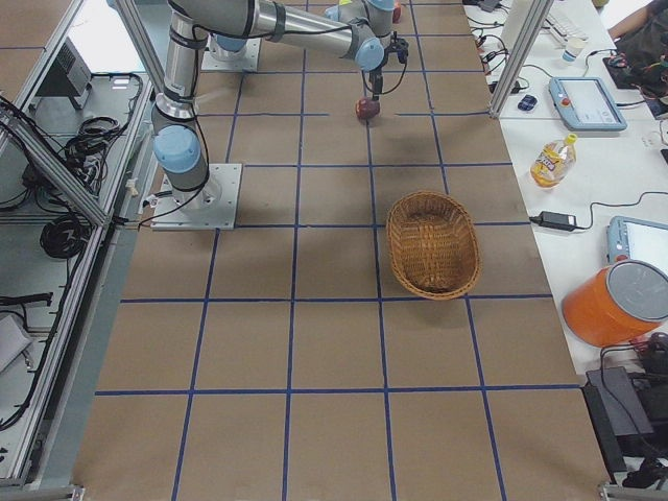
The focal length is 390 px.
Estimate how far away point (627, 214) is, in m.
1.28
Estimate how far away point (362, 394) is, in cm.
93.9
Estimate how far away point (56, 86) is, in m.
2.22
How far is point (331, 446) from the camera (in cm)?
88.5
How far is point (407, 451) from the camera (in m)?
0.88
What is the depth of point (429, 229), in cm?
114.7
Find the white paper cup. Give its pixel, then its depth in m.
(573, 46), 1.627 m
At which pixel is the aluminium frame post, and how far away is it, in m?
(535, 20), 1.101 m
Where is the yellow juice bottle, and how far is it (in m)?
(551, 165), 1.273 m
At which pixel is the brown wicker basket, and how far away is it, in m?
(434, 244), 1.119 m
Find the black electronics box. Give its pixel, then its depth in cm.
(616, 407), 91.9 cm
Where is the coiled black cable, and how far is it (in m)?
(66, 237), 1.989 m
